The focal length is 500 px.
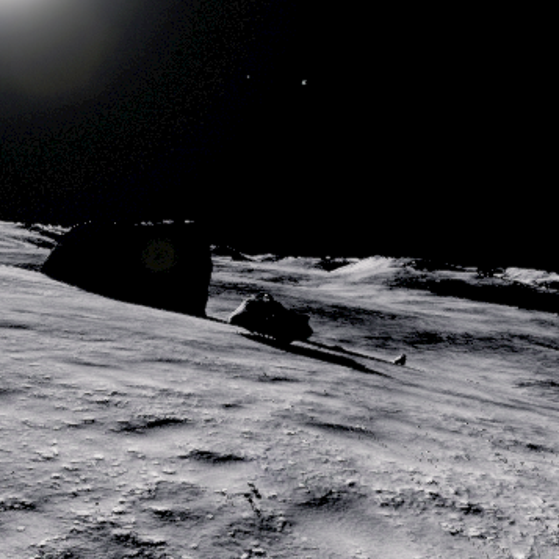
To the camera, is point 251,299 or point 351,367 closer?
point 351,367

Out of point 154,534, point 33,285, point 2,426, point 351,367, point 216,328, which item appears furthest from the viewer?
point 33,285

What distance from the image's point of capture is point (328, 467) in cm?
490

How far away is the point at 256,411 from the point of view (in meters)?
6.58

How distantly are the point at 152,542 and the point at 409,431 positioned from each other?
16.5ft

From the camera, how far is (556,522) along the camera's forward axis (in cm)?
459

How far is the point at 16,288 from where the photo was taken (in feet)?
61.0

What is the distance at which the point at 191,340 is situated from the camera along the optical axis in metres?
12.7

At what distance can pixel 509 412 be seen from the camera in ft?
35.6

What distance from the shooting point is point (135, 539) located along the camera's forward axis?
9.75 feet

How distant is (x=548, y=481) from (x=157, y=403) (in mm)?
4678

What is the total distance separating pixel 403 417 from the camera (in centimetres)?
810

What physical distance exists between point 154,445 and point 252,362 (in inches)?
244

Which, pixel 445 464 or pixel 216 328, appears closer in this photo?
pixel 445 464

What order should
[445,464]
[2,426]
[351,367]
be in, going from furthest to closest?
1. [351,367]
2. [445,464]
3. [2,426]

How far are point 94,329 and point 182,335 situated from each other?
7.92 feet

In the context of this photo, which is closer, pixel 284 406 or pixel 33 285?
pixel 284 406

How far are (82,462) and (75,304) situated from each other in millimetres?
13507

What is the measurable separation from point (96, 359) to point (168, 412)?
3165mm

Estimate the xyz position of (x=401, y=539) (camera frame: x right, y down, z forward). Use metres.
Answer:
(0.90, 1.97, 3.70)

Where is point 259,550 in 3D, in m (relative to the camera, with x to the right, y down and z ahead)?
(-0.13, 1.82, 3.15)

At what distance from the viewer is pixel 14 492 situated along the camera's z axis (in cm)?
326

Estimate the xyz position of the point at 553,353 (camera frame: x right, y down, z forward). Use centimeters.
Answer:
(4160, 1228, 8385)
